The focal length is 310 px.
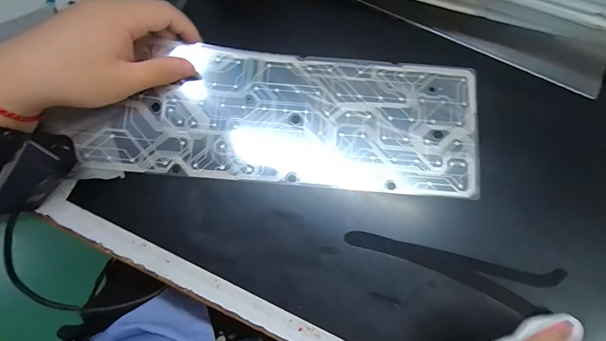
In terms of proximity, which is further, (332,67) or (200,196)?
(332,67)

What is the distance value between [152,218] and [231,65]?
6.00 inches

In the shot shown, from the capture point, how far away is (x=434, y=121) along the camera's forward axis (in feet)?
0.911

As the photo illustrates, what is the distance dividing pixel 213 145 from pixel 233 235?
0.082m

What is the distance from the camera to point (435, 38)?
1.142 feet

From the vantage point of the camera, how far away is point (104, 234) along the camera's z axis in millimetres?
259

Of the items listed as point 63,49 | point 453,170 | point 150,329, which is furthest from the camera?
point 150,329

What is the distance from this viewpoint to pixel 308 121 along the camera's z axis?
0.278 m

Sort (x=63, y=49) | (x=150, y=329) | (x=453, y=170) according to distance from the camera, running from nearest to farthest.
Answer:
(x=63, y=49) → (x=453, y=170) → (x=150, y=329)

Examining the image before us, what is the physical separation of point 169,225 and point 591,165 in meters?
0.413

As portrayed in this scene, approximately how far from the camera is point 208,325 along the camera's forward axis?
15.69 inches

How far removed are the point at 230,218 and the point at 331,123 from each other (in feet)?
0.398

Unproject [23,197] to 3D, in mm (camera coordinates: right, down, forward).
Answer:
(-212, 21, 235)

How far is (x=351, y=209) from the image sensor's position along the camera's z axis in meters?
0.263

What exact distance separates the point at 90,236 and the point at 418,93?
0.312 m

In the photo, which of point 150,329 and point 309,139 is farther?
point 150,329

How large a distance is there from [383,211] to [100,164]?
0.813 feet

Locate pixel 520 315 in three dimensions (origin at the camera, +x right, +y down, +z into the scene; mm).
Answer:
(172, 115, 245)

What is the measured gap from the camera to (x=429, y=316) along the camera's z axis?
0.247 meters

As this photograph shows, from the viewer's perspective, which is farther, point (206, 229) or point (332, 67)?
point (332, 67)

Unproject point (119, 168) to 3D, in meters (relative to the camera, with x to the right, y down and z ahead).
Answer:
(-0.159, -0.002, 0.268)

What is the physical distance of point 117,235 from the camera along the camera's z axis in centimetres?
25.8

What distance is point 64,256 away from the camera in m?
0.434
